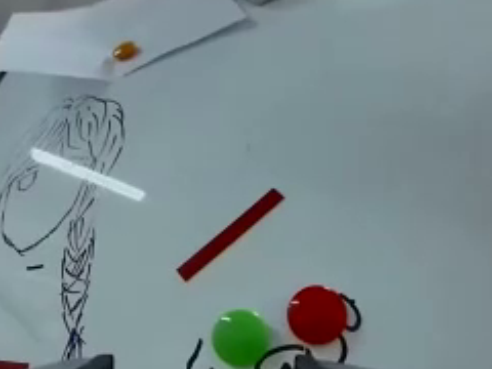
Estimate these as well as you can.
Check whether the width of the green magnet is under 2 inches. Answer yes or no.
yes
